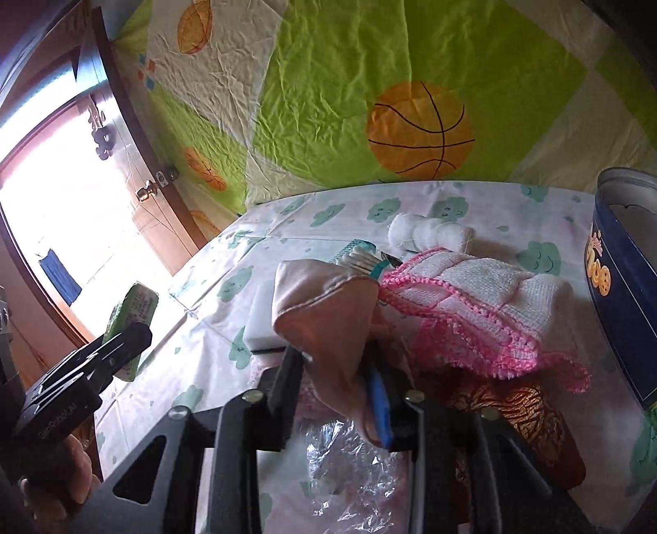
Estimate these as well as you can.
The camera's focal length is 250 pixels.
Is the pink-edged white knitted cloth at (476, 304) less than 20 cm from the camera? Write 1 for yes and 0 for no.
1
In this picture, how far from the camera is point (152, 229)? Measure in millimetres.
about 907 mm
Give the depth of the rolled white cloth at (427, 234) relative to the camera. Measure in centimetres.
about 20.9 cm
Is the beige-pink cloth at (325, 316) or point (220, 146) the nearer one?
the beige-pink cloth at (325, 316)
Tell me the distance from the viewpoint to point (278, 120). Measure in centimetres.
about 35.0 cm
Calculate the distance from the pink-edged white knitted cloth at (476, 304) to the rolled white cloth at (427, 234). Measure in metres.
about 0.121 m
